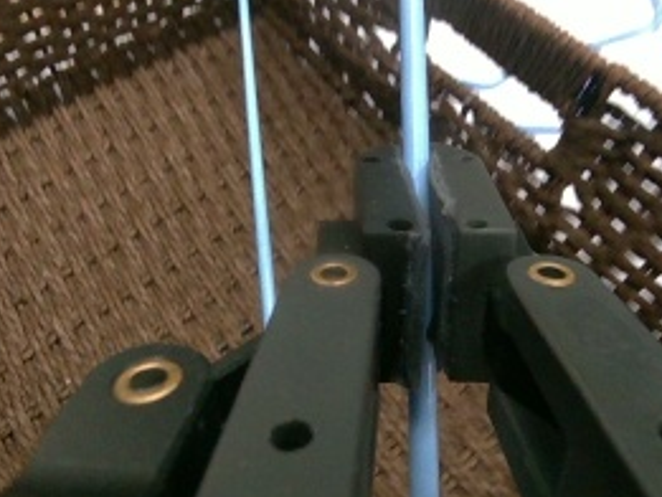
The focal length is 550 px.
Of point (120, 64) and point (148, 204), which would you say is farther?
point (120, 64)

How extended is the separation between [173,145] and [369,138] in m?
0.103

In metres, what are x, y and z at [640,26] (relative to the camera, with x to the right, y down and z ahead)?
(0.212, -0.152, 0.356)

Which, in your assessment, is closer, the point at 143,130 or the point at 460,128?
the point at 460,128

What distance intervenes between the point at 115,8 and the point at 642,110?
0.270m

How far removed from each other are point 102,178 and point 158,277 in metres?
0.065

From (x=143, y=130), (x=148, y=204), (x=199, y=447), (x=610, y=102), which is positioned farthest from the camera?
(x=143, y=130)

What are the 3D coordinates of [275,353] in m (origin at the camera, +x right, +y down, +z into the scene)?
(-0.006, 0.012, 0.065)

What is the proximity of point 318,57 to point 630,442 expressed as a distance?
29.7 cm

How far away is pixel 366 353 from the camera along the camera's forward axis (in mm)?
65

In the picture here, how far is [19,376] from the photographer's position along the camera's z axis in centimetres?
23.4

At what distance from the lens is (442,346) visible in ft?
0.299

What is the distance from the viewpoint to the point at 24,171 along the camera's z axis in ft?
0.926

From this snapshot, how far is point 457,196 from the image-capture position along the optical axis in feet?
0.312

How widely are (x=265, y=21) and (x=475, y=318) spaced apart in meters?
0.302

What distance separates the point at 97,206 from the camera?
10.75 inches

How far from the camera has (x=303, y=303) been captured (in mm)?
74

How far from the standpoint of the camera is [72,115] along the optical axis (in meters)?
0.299

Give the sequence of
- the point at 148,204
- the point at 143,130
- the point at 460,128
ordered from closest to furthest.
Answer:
the point at 460,128
the point at 148,204
the point at 143,130

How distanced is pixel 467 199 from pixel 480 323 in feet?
0.071

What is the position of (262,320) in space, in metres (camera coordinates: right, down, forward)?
(-0.029, 0.032, 0.245)

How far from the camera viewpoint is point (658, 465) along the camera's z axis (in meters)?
0.048
